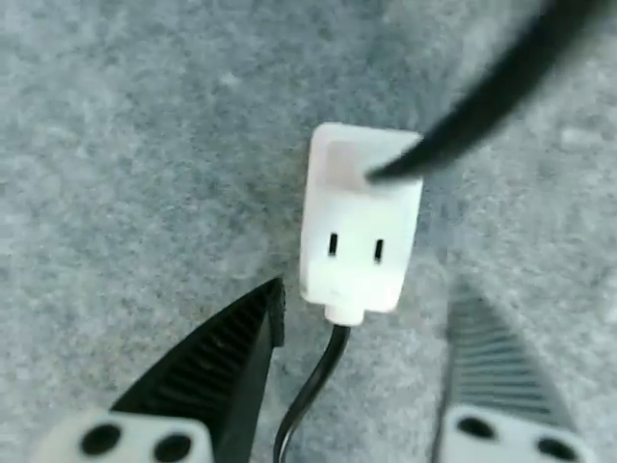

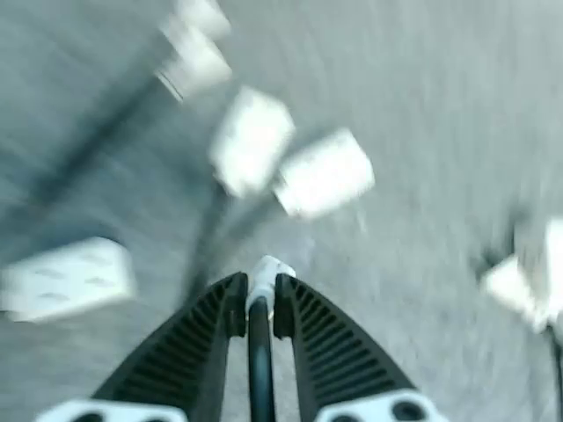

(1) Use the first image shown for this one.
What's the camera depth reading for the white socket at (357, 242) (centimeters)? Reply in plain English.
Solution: About 12 centimetres from the camera.
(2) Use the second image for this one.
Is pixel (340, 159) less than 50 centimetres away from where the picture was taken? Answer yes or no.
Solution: yes
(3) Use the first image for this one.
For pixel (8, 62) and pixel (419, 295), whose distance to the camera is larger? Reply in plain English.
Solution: Pixel (8, 62).
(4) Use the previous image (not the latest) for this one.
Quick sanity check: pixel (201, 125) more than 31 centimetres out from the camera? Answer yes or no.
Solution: no
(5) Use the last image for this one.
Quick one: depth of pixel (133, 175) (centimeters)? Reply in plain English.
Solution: Somewhere near 23 centimetres.
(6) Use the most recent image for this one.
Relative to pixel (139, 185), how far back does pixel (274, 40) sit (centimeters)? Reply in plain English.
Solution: It's 4 centimetres farther away.
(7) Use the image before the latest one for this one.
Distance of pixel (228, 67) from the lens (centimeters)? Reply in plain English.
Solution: I'd say 15 centimetres.
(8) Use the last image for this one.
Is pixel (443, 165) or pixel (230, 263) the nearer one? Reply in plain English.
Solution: Pixel (230, 263), it seems.
